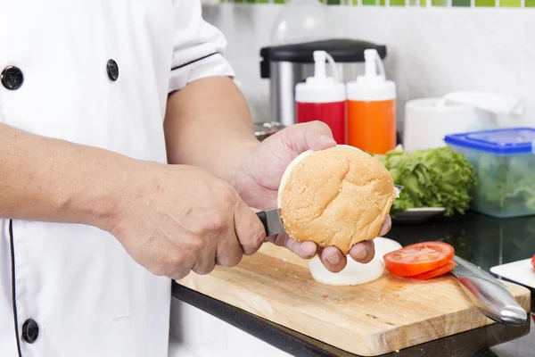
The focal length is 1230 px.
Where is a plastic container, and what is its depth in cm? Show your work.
Pixel: (372, 108)
Endpoints: (371, 49), (373, 153)
Apparent size = sqrt((373 - 371)^2 + (153 - 49)^2) = 104 px
Actual size ≈ 14.1 cm
Depth = focal length * actual size / apparent size = 1230 * 14.1 / 104 = 166.8 cm
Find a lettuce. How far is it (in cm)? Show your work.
Pixel: (431, 178)
Endpoints: (374, 155), (471, 187)
Apparent size = sqrt((471 - 374)^2 + (187 - 155)^2) = 102 px
Actual size ≈ 12.4 cm
Depth = focal length * actual size / apparent size = 1230 * 12.4 / 102 = 149.5 cm
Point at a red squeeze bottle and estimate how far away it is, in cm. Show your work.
Pixel: (323, 99)
Endpoints: (314, 52), (336, 143)
Apparent size = sqrt((336 - 314)^2 + (143 - 52)^2) = 94 px
Actual size ≈ 12.8 cm
Depth = focal length * actual size / apparent size = 1230 * 12.8 / 94 = 167.5 cm
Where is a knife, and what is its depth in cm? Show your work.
Pixel: (276, 220)
Endpoints: (262, 222), (401, 186)
Apparent size = sqrt((401 - 262)^2 + (222 - 186)^2) = 144 px
Actual size ≈ 14.1 cm
Depth = focal length * actual size / apparent size = 1230 * 14.1 / 144 = 120.4 cm
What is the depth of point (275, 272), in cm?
128.0
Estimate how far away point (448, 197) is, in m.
1.489
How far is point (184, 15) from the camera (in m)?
1.395
